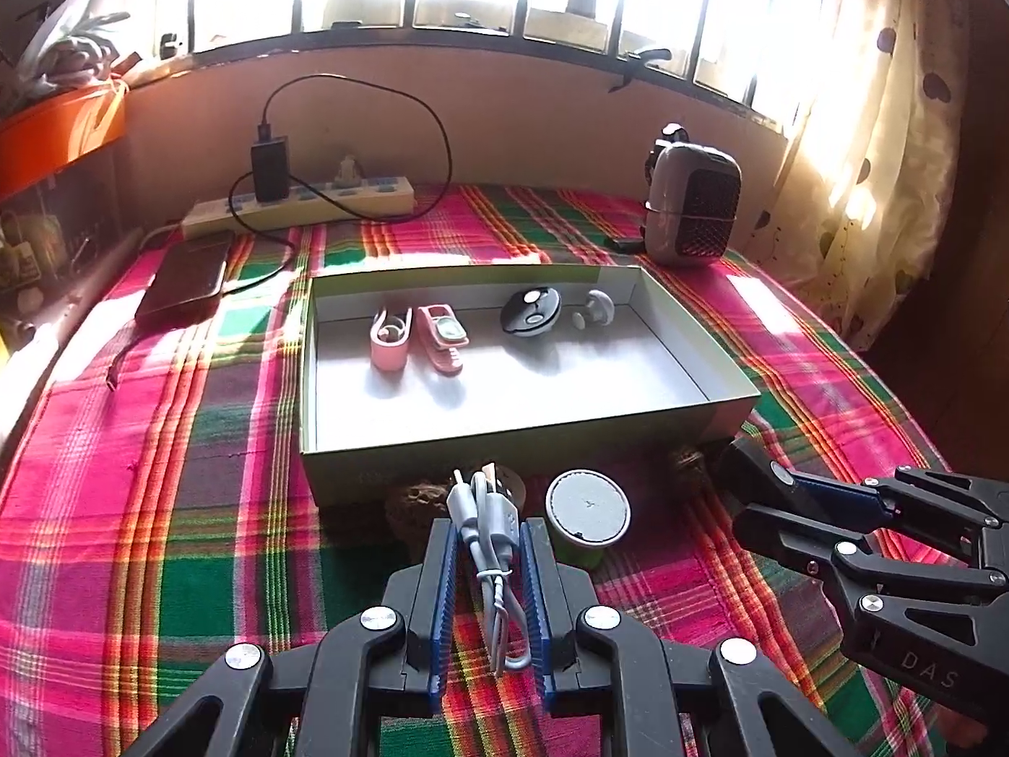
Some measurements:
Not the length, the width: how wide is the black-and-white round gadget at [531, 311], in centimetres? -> about 4 cm
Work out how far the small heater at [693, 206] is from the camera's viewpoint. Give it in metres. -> about 0.36 m
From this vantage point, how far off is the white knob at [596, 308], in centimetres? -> about 29 cm
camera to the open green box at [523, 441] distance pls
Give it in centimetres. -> about 19 cm
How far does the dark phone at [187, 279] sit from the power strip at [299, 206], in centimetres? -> about 15 cm
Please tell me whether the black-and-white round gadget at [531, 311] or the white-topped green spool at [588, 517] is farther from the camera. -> the black-and-white round gadget
